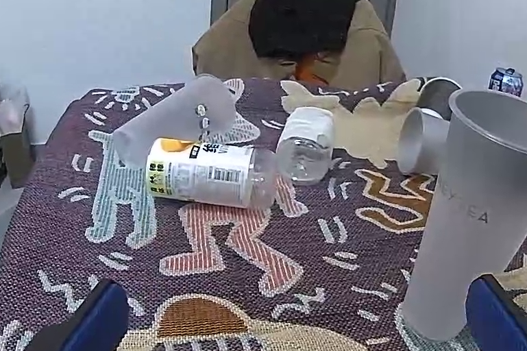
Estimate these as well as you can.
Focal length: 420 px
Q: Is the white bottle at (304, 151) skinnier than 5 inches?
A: yep
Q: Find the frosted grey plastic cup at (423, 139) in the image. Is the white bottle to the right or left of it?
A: left
